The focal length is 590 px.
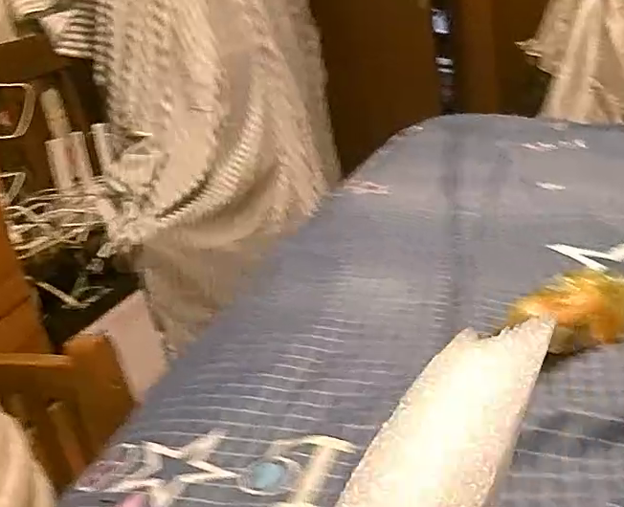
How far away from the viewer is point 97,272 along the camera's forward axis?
3.685ft

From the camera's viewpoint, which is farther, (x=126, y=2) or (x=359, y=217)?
(x=126, y=2)

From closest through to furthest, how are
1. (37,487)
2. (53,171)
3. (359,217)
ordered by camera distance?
(37,487) < (359,217) < (53,171)

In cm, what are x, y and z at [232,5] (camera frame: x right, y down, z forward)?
(-25.9, -75.6, 165.3)

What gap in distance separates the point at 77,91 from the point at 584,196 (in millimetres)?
1320

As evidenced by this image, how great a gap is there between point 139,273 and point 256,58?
0.844m

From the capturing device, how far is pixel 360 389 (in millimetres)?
345

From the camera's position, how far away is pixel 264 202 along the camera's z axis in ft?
5.078

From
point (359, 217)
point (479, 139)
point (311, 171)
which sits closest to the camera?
point (359, 217)

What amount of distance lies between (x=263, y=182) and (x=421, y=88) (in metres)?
1.228

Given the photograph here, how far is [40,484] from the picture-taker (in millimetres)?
327

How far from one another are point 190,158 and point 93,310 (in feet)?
1.477

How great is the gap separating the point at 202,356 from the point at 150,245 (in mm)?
788

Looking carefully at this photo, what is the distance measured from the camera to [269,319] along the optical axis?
0.454 meters

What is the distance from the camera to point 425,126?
48.62 inches

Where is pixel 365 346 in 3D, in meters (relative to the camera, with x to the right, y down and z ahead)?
(0.036, 0.063, 0.395)

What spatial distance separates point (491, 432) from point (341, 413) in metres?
0.214

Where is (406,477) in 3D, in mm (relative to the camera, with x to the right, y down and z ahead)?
(18, 43, 105)

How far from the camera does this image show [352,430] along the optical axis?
30.5 centimetres

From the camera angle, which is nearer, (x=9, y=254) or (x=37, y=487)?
(x=37, y=487)

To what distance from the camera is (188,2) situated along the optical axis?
4.569ft

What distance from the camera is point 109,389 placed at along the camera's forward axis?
1.321 feet

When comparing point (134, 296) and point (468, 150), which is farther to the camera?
point (134, 296)
